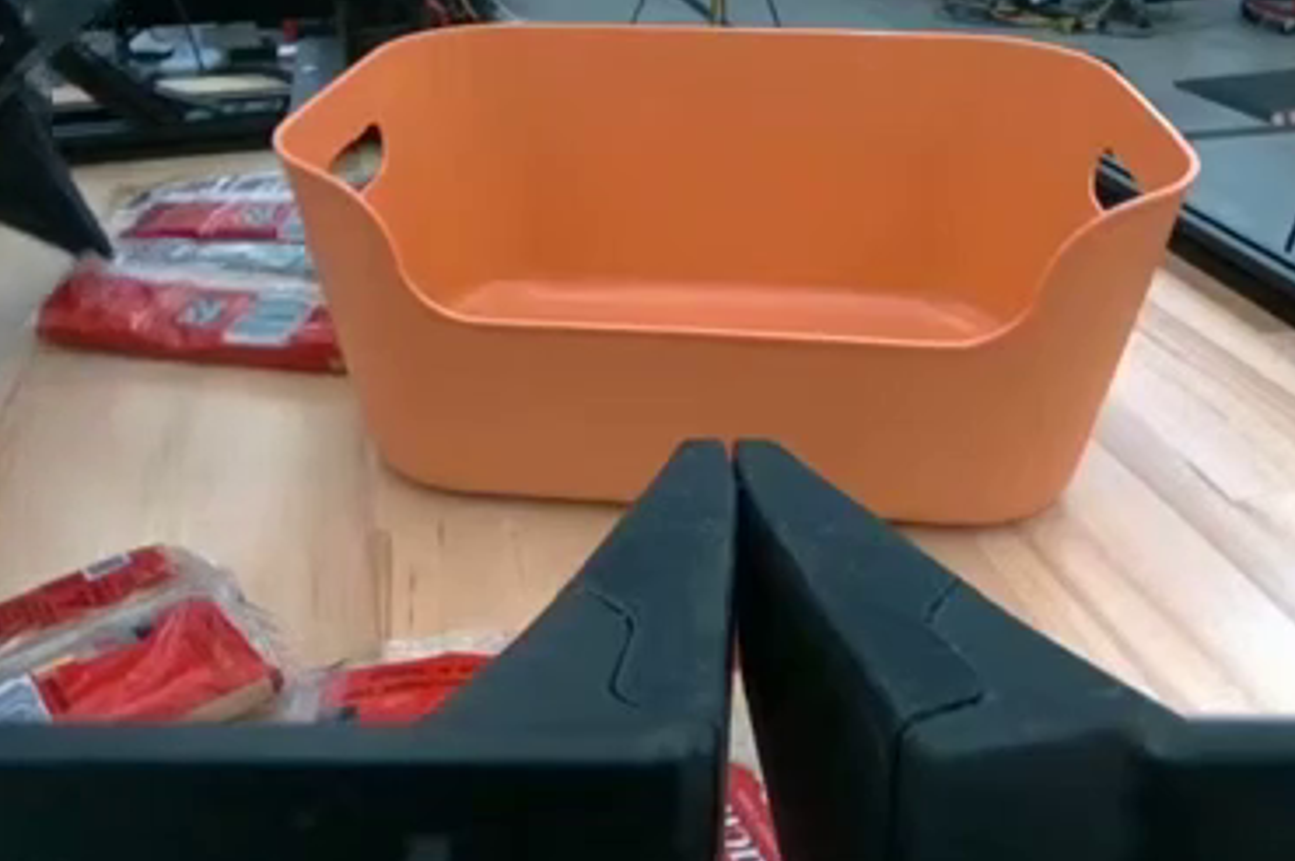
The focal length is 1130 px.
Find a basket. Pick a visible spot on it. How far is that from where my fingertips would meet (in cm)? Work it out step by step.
Where the fingertips would meet: pixel (745, 477), depth ≈ 10.9 cm
Basket: pixel (698, 232), depth ≈ 50.0 cm
Ahead = object depth - fingertip depth = 50.0 - 10.9 = 39.1 cm
Right of the fingertips ≈ 1.7 cm
Down from the fingertips ≈ -4.2 cm
Straight-line distance = sqrt(ahead^2 + right^2 + down^2) = sqrt(39.1^2 + 1.7^2 + (-4.2)^2) = 39.4 cm
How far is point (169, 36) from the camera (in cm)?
95.4
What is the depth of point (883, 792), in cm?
6.2
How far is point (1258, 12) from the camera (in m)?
3.746
